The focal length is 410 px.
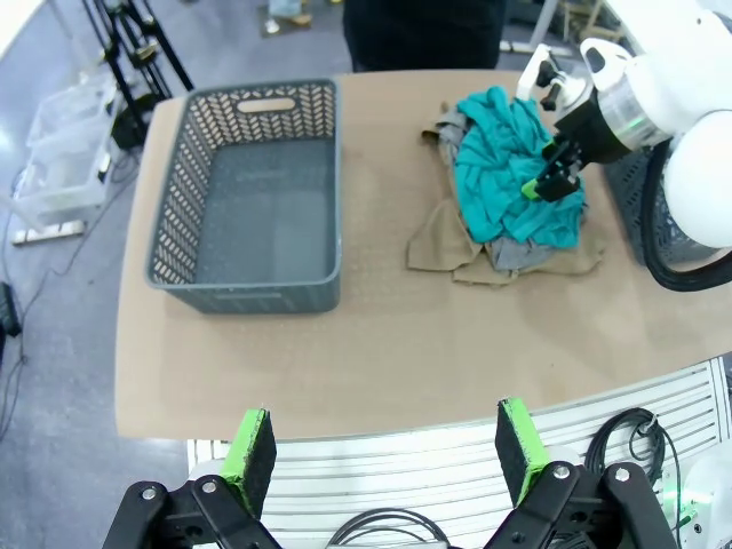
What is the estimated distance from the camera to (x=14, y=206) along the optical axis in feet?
4.36

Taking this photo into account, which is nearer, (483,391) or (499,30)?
(483,391)

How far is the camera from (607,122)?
327mm

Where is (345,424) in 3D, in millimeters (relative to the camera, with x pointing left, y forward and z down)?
(25, 486, 180)

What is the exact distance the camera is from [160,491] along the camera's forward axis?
0.09 metres

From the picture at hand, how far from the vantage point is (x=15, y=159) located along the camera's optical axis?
5.766 ft

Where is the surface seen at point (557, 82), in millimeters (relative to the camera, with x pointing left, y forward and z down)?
(-197, 364, -200)

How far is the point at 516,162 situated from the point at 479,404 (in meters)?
0.32

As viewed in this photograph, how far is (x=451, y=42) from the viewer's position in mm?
739

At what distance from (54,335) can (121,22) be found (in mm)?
1250

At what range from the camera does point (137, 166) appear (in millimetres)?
1693

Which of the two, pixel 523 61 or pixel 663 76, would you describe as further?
pixel 523 61

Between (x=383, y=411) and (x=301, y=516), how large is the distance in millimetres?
248

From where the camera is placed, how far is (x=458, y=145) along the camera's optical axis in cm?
55.1

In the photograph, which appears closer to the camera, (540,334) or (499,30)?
(540,334)

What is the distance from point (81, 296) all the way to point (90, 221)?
14.40 inches

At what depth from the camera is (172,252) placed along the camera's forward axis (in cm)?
48.5

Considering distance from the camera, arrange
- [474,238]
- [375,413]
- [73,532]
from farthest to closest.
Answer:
[73,532] → [474,238] → [375,413]

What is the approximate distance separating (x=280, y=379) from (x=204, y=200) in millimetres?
292

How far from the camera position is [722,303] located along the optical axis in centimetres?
53.2

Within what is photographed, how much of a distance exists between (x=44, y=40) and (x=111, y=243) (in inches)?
95.08

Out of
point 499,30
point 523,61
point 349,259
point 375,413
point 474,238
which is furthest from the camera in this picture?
point 523,61

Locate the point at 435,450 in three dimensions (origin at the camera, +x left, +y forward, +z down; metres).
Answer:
(-0.106, 0.599, 0.266)
